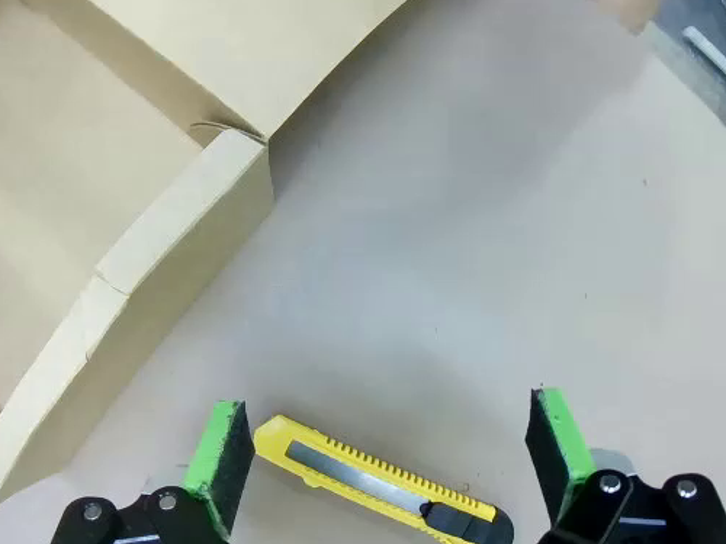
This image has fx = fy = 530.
The distance from the camera to the slim utility knife at pixel column 378, row 479 is 244 millimetres.
Straight-line distance, the spot at pixel column 285, row 171 to the slim utility knife at pixel column 378, row 479: 163 millimetres.
Measured from the camera, the spot at pixel column 54, row 102 is 254 millimetres away.
